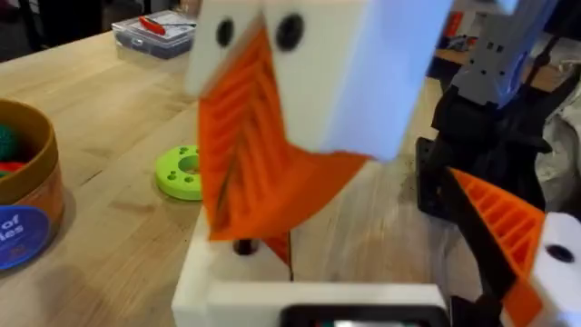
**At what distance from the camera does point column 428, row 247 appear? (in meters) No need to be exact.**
It's about 0.39 m away.

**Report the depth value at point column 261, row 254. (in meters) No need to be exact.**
Looks like 0.10 m.

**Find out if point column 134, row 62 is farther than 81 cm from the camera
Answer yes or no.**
no

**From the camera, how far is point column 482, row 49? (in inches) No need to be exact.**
15 in, roughly.

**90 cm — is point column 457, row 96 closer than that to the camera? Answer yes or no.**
yes

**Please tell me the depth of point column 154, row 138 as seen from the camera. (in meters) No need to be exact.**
0.46 m from the camera.

